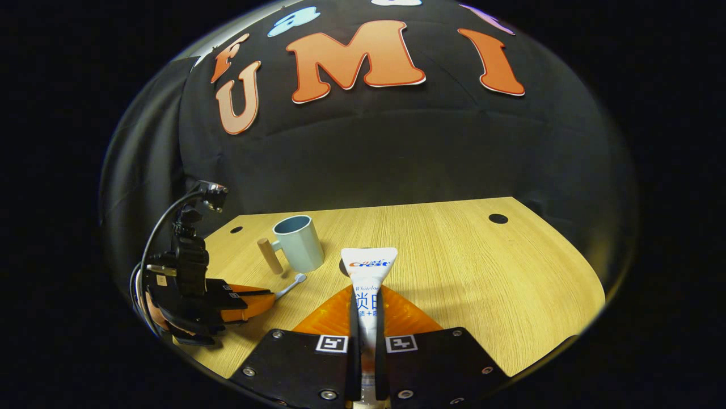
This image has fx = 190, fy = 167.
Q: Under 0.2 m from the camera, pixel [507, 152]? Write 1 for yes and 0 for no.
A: 0
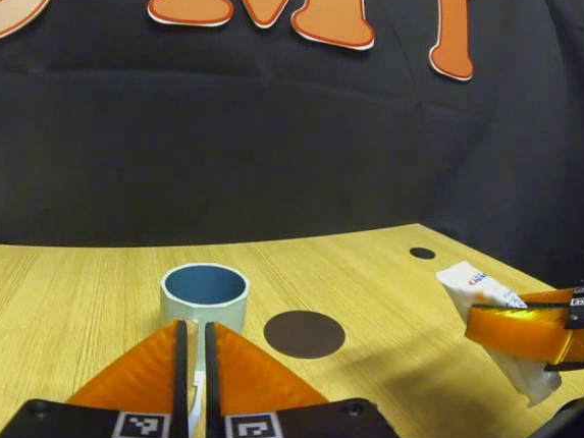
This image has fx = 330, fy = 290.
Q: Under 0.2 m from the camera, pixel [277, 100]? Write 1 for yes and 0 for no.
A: 0
